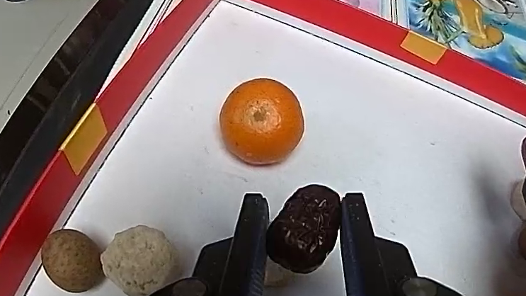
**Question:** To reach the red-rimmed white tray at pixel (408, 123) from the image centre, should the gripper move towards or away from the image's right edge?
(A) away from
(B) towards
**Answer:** B

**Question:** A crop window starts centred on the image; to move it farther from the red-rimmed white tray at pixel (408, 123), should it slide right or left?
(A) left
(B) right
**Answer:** A

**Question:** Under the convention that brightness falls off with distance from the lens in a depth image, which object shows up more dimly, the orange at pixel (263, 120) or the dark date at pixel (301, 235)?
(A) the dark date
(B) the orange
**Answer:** B

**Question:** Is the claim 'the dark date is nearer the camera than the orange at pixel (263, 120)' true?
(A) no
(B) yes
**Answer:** B

